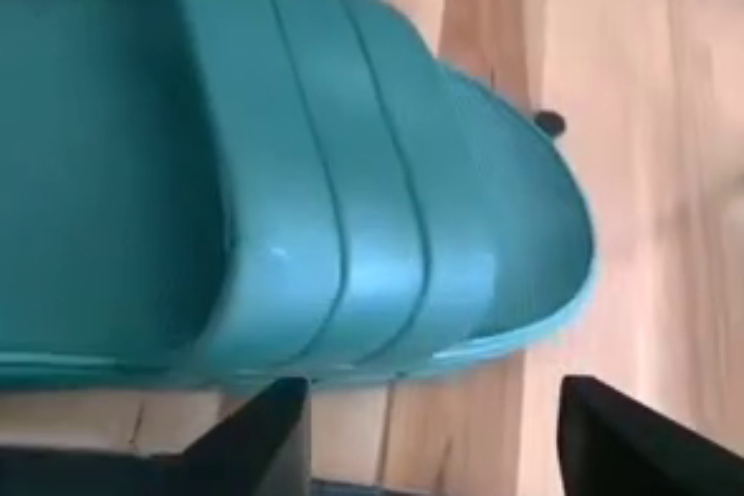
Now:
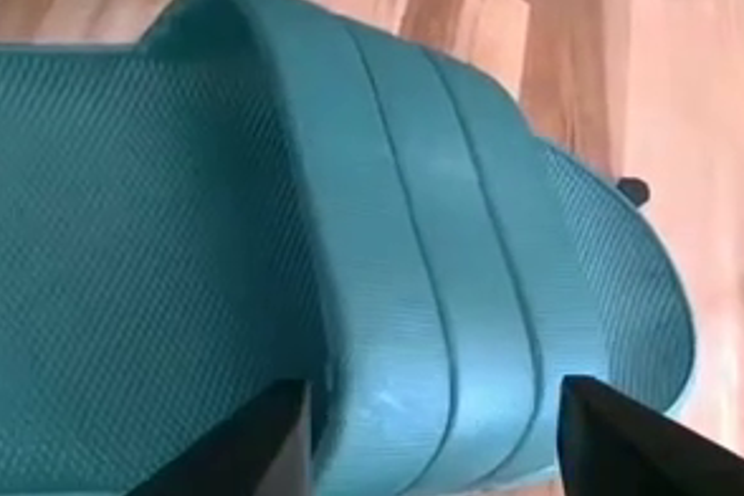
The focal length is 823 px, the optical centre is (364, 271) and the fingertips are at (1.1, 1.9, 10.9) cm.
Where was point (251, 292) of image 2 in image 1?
[173, 193]
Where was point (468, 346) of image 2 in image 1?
[359, 230]
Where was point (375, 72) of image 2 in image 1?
out of view
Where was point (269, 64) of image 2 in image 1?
out of view
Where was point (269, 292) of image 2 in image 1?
[188, 193]
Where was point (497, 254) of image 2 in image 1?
[391, 154]
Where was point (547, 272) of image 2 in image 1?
[441, 171]
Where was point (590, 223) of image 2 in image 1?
[496, 143]
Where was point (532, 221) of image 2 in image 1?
[429, 130]
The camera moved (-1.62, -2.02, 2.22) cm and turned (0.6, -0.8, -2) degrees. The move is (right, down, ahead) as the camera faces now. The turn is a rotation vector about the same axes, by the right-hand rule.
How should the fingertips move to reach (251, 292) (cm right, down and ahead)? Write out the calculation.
Match in image 1: (173, 193)
Lens distortion: small
With the camera's turn undone = (173, 193) rotated by (-0.6, 0.8, 2) degrees = (188, 196)
Shift in y = 196 − 292 = -96 px
Pixels from centre = 196 − 271 = -75 px
Depth = (focal length × move down − pixels from centre × move ahead) ÷ shift = (823 × (-2.02) − (-75) × 2.22) ÷ (-96) = (-1662.46 − (-166.5)) ÷ (-96) = -1495.96 ÷ (-96) = 15.6 cm
Right of the camera = (x − centre x) × depth ÷ focal length = (251 − 364) × 15.6 ÷ 823 = -2.1 cm
Down from the camera = (y − centre y) × depth ÷ focal length = (292 − 271) × 15.6 ÷ 823 = 0.4 cm
Offset = (right, down, depth) − fingertips = (-2.1, 0.4, 15.6) − (1.1, 1.9, 10.9) = (-3.2, -1.5, 4.7) cm
Is that point where the fingertips would close? no
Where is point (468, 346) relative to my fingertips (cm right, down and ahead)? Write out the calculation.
Match in image 1: (359, 230)
Lens distortion: small
With the camera's turn undone = (359, 230) rotated by (-0.6, 0.8, 2) degrees = (372, 239)
Shift in y = 239 − 346 = -107 px
Pixels from centre = 239 − 271 = -32 px
Depth = (focal length × move down − pixels from centre × move ahead) ÷ shift = (823 × (-2.02) − (-32) × 2.22) ÷ (-107) = (-1662.46 − (-71.04)) ÷ (-107) = -1591.42 ÷ (-107) = 14.9 cm
Right of the camera = (x − centre x) × depth ÷ focal length = (468 − 364) × 14.9 ÷ 823 = 1.9 cm
Down from the camera = (y − centre y) × depth ÷ focal length = (346 − 271) × 14.9 ÷ 823 = 1.4 cm
Offset = (right, down, depth) − fingertips = (1.9, 1.4, 14.9) − (1.1, 1.9, 10.9) = (0.8, -0.5, 4.0) cm
Is that point where the fingertips would close? no
